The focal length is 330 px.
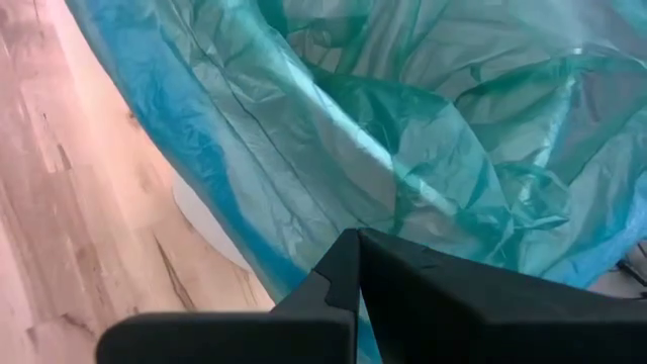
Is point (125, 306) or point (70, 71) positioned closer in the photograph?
point (125, 306)

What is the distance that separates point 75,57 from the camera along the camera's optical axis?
347 millimetres

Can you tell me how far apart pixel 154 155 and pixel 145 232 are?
8.3 cm

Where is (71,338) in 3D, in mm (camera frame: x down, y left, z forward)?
(128, 211, 269)

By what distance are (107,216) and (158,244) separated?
52 mm

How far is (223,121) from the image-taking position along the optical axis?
0.367 ft

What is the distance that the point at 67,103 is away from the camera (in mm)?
328

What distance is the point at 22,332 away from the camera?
258 millimetres

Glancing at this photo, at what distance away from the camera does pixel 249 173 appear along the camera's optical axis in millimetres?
113

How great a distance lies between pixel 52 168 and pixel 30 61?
0.119m

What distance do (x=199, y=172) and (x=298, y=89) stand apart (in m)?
0.045

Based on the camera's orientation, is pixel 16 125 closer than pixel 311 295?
No

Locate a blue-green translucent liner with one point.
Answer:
(404, 121)

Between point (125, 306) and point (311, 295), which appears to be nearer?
point (311, 295)

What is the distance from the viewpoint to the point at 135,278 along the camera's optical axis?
0.304 metres

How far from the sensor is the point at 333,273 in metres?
0.074

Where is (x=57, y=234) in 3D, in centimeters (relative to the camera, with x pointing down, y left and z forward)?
(4.4, 23.8, 28.8)

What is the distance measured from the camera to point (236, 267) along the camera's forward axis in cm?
34.9
